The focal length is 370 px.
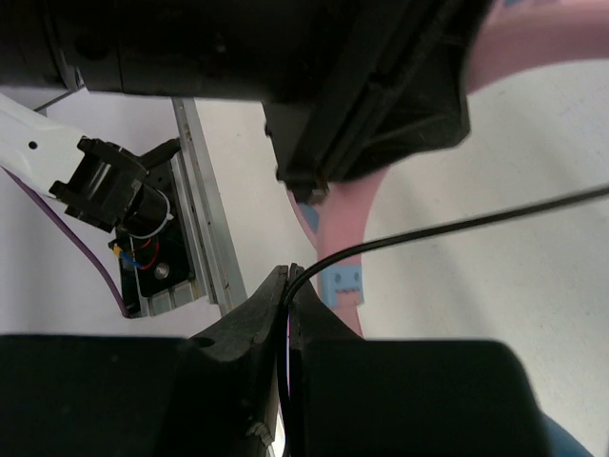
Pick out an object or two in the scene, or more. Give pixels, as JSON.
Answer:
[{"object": "cable", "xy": [458, 227]}]

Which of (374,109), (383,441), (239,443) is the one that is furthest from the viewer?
(374,109)

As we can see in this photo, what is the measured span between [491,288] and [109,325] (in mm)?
430

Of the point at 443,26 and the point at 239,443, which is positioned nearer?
the point at 239,443

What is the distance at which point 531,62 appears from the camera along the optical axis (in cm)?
12.4

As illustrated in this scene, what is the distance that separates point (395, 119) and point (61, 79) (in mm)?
105

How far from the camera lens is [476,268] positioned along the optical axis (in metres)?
0.356

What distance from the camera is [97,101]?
593 mm

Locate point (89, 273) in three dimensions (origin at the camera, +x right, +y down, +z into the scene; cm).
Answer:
(-28.3, 5.2, 48.6)

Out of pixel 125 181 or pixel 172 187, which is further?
pixel 172 187

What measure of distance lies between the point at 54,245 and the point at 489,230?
557 mm

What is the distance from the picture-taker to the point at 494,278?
348 mm

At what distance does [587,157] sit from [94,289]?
57.7 centimetres

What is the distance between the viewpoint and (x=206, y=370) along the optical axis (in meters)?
0.041

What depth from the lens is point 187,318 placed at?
16.69 inches

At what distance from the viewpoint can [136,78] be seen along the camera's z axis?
0.088 metres

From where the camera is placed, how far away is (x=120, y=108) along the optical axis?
57.1cm

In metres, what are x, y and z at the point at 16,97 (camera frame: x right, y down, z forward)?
(-0.468, -0.222, 0.598)
